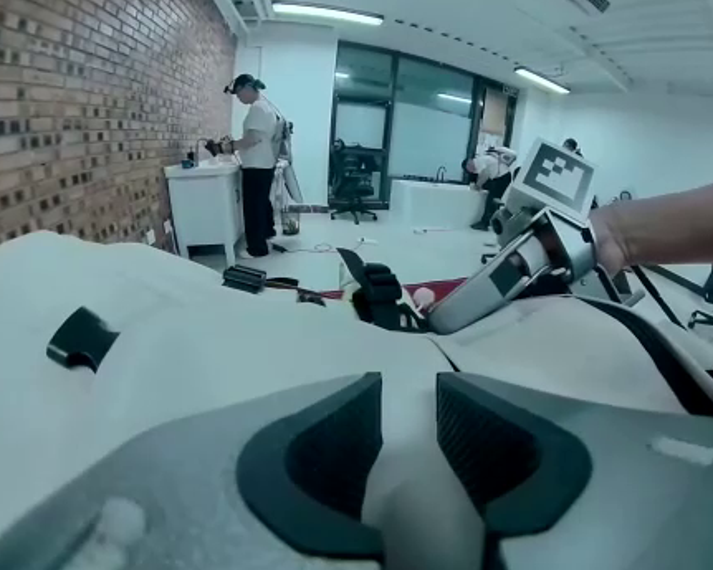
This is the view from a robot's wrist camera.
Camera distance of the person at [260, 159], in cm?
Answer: 186.2 centimetres
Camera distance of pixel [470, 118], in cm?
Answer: 352.8 centimetres
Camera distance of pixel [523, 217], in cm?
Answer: 17.3 centimetres
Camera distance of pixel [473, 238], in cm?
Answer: 293.3 centimetres
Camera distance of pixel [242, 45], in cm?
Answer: 234.4 centimetres
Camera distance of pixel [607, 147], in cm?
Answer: 239.6 centimetres
